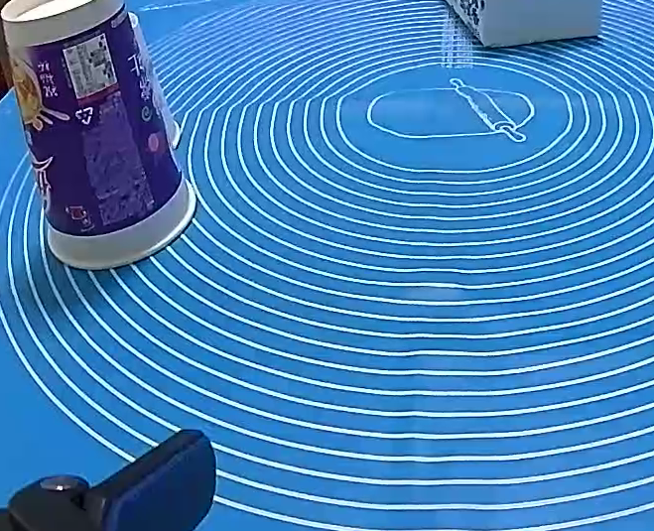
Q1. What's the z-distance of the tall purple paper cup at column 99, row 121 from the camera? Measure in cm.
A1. 31.2cm

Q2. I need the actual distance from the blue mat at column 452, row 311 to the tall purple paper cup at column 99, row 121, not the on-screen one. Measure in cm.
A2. 17.3cm

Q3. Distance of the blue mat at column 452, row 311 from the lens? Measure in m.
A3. 0.299m

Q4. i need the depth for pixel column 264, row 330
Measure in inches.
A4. 12.0in

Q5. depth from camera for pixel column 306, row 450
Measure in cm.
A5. 25.6cm

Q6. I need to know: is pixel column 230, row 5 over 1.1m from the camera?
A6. No

